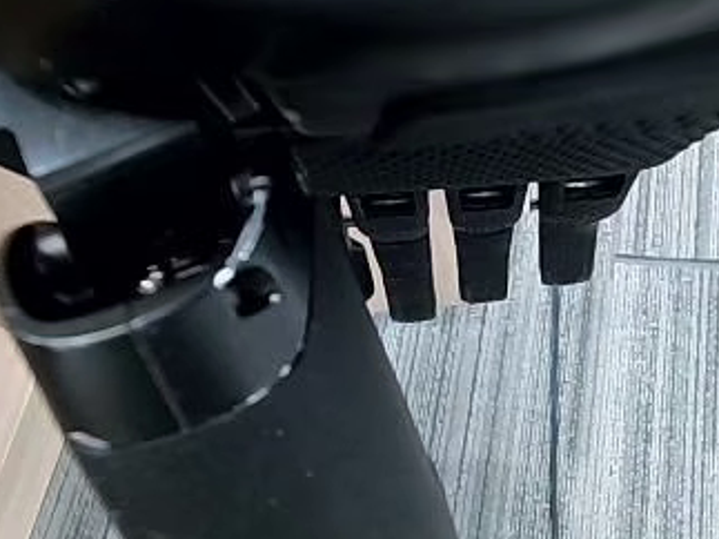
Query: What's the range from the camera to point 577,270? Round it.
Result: 15 cm
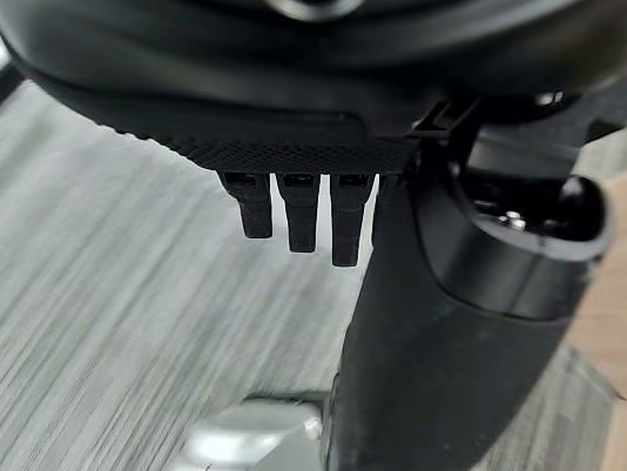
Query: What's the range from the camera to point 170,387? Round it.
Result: 55 cm
